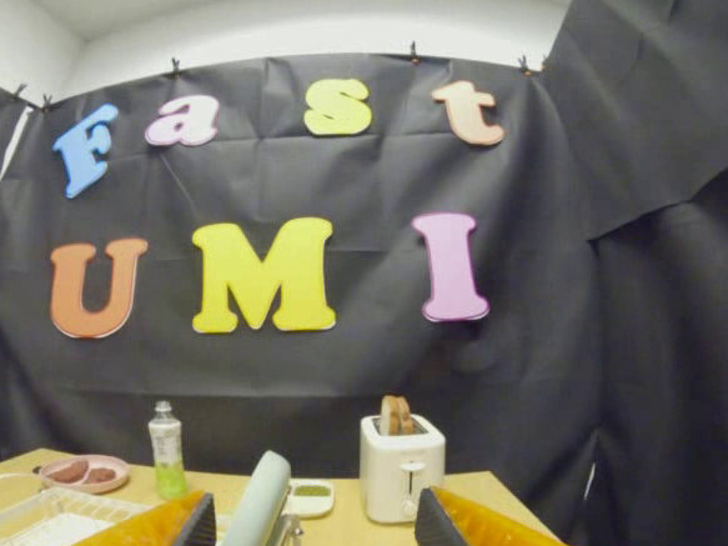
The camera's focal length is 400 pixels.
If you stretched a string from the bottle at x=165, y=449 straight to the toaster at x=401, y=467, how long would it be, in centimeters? approximately 41 centimeters
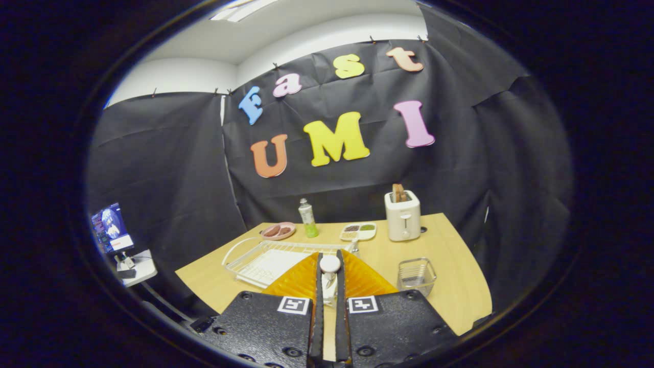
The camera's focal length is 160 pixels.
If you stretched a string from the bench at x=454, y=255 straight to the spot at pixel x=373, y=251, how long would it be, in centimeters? approximately 28 centimeters
